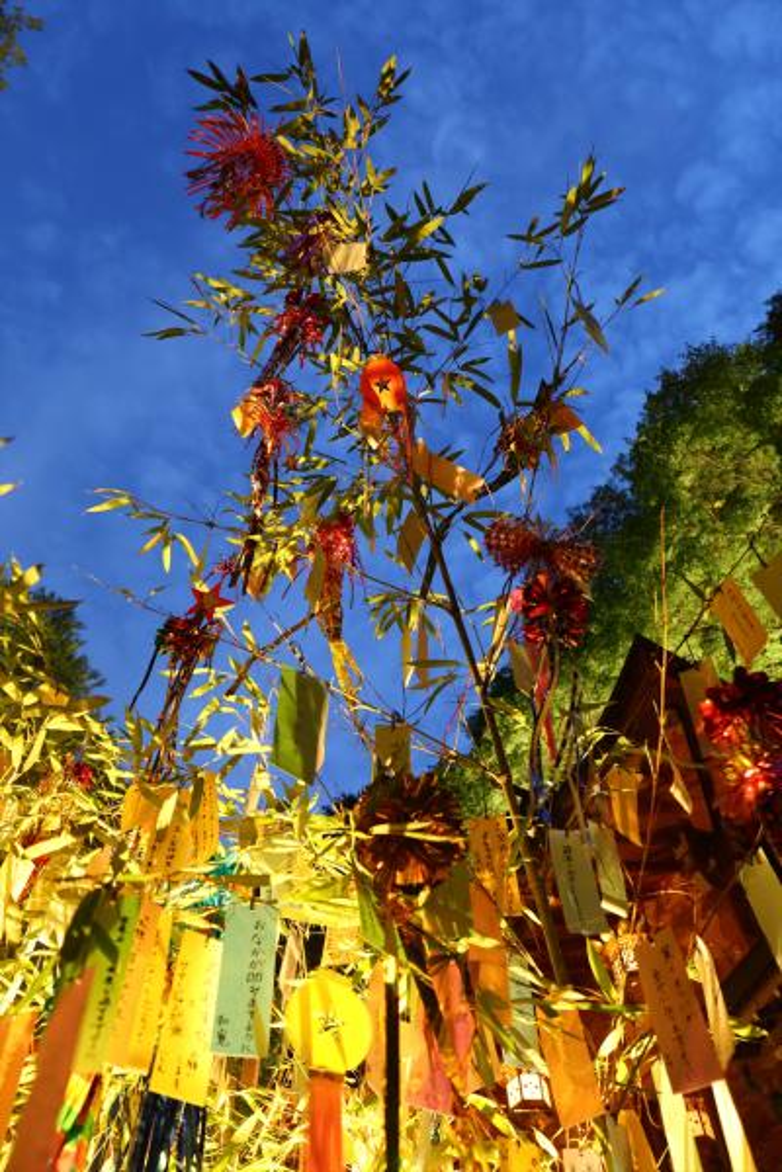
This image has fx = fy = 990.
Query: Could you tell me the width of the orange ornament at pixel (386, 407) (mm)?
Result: 69 millimetres
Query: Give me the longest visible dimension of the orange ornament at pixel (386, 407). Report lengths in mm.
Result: 168 millimetres
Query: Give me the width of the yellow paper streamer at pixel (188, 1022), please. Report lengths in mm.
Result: 46 millimetres
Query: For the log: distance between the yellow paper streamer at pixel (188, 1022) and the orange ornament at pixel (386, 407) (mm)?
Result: 839 millimetres
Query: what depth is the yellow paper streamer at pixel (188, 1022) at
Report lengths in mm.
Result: 966 millimetres
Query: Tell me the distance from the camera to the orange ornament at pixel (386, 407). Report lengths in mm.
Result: 1415 millimetres
